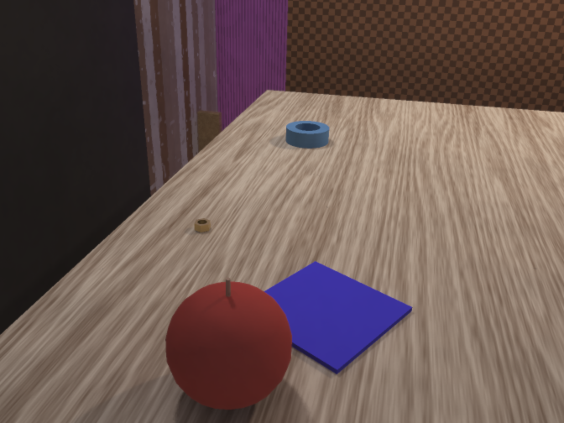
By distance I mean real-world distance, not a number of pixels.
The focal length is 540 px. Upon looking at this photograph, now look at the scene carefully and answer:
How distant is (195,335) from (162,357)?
75 millimetres

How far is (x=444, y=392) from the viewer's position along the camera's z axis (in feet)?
1.00

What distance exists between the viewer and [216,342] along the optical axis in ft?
0.85

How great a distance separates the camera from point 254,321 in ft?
0.87

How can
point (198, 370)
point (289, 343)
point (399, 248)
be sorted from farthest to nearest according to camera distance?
point (399, 248) → point (289, 343) → point (198, 370)

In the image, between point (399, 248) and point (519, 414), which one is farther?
point (399, 248)

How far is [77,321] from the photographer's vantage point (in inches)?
13.87

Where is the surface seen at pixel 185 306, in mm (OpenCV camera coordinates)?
(-50, 49, 277)

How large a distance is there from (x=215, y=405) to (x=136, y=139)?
2.673 ft

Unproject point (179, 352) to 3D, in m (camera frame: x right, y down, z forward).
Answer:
(-0.051, 0.070, 0.265)

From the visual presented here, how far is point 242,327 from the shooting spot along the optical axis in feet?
0.86

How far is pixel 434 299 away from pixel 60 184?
1.987ft

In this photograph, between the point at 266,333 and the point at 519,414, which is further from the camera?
the point at 519,414

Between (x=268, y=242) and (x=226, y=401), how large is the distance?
0.20 meters

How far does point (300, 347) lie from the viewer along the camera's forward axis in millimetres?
332

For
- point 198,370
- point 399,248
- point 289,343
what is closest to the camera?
point 198,370

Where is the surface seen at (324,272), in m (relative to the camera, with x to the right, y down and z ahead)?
(0.032, 0.046, 0.409)

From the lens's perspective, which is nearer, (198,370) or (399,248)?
(198,370)

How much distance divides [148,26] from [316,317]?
5.832 feet

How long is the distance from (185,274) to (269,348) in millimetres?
158

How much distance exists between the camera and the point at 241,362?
25.8 cm

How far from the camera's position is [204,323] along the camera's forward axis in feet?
0.86

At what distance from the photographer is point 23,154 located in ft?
2.31
